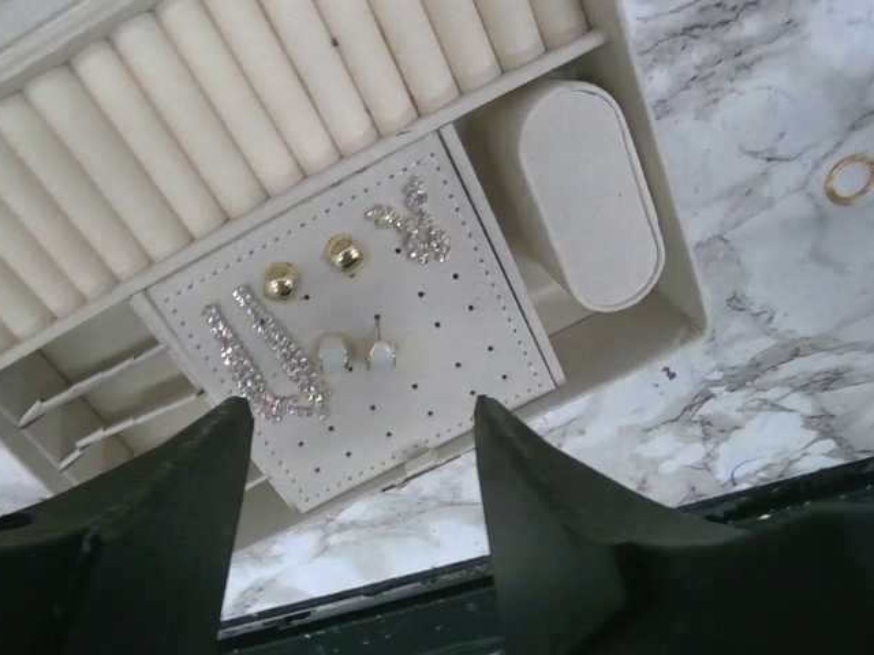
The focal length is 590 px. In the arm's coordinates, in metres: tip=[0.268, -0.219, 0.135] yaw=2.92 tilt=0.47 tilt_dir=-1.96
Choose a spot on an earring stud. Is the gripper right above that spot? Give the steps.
Earring stud: at (282, 273)
Spot straight below the gripper: (354, 334)
Offset right in the picture ≈ -0.022 m
Offset up in the picture ≈ 0.022 m
Picture right, in the arm's axes = (cos(yaw), sin(yaw)) = (cos(2.92), sin(2.92)) = (-0.976, 0.220)
Picture up, in the arm's axes = (-sin(yaw), cos(yaw)) = (-0.220, -0.976)
Move = offset right · picture right + offset up · picture up = -0.022 · (-0.976, 0.220) + 0.022 · (-0.220, -0.976) = (0.017, -0.026) m
Goal = tip + move = (0.268, -0.219) + (0.017, -0.026) = (0.285, -0.245) m
Length of the move = √(0.017² + (-0.026)²) = 0.031 m
Lined up (within 0.02 m)? 0.031 ≥ 0.02, so no
